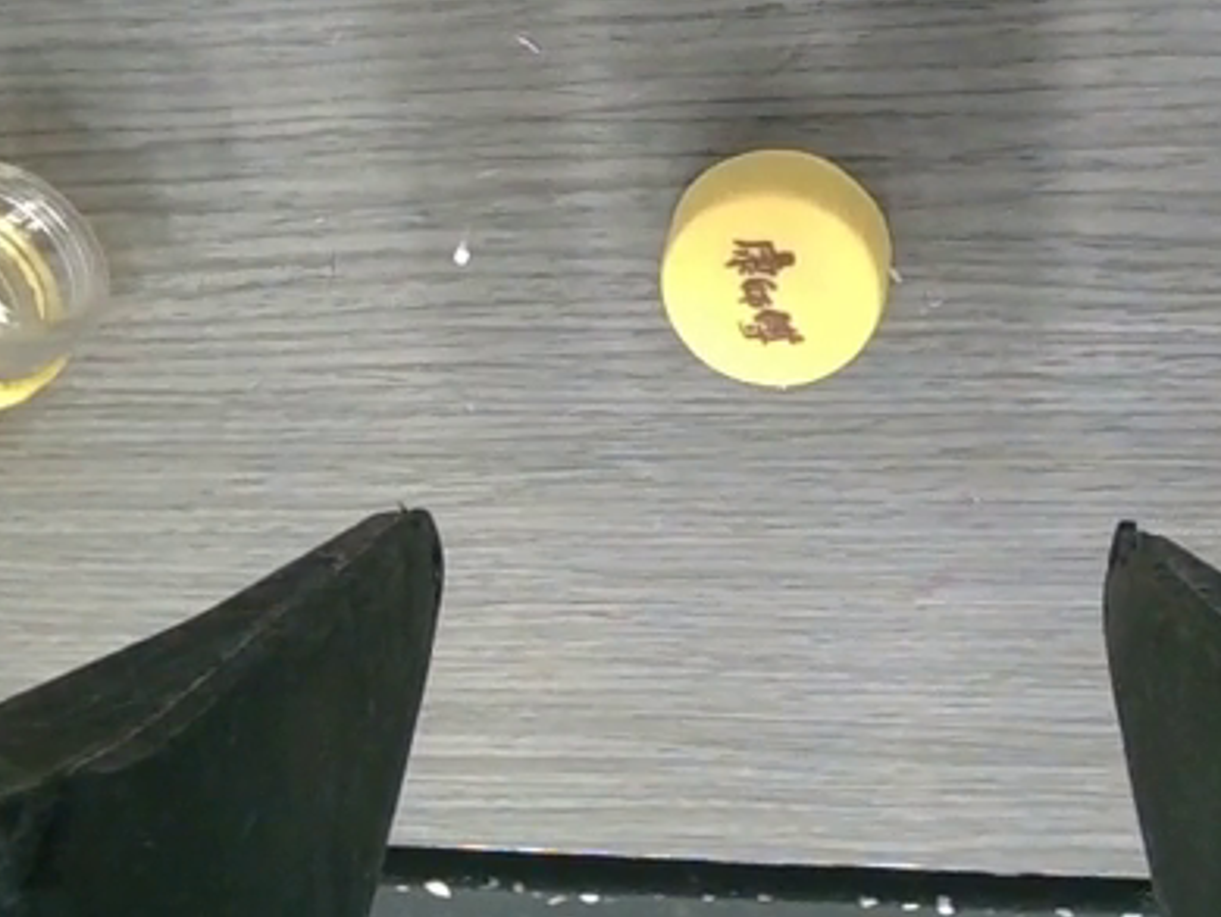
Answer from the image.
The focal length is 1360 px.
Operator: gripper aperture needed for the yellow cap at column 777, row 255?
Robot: 28 mm
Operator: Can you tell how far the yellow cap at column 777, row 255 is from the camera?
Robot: 172 mm
